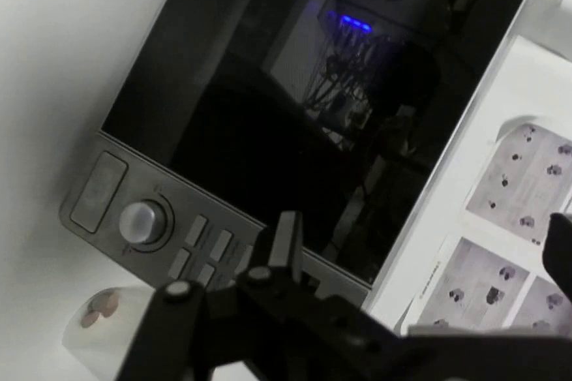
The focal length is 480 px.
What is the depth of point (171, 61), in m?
0.335
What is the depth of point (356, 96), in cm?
30.8
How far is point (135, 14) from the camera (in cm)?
34.3
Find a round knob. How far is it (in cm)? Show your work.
Position in the image: (144, 216)
Edge pixels: (119, 222), (165, 222)
Size in the image = 165 - 119 = 46 px
Physical size ~ 3.1 cm
Depth = focal length * physical size / size in the image = 480 * 3.1 / 46 = 32.3 cm
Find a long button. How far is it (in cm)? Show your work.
Position in the image: (225, 237)
Edge pixels: (213, 259), (227, 231)
Size in the image = sqrt((227 - 213)**2 + (259 - 231)**2) = 31 px
Physical size ~ 2.1 cm
Depth = focal length * physical size / size in the image = 480 * 2.1 / 31 = 32.5 cm
